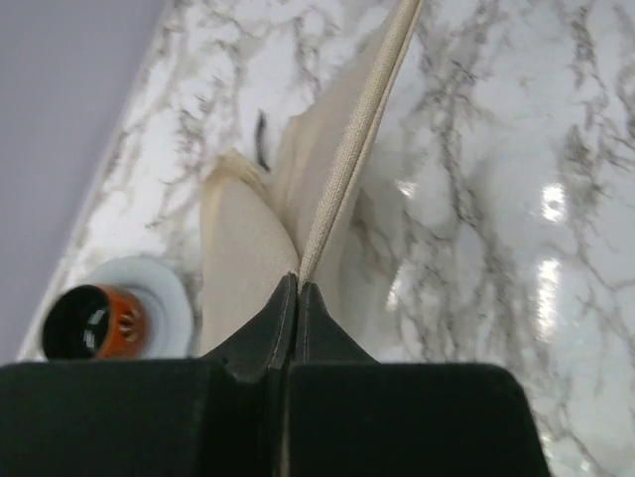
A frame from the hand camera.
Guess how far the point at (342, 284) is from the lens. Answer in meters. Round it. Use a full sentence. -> The estimated depth of the point at (342, 284) from the camera is 0.37 m.
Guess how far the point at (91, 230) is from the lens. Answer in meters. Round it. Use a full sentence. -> The estimated depth of the point at (91, 230) from the camera is 0.44 m.
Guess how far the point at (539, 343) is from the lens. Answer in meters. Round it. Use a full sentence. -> The estimated depth of the point at (539, 343) from the camera is 0.32 m.
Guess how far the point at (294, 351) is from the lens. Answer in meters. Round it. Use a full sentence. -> The estimated depth of the point at (294, 351) from the camera is 0.08 m.
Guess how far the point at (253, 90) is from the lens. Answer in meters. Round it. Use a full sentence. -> The estimated depth of the point at (253, 90) from the camera is 0.45 m.
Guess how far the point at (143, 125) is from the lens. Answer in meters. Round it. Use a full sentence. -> The estimated depth of the point at (143, 125) from the camera is 0.47 m.
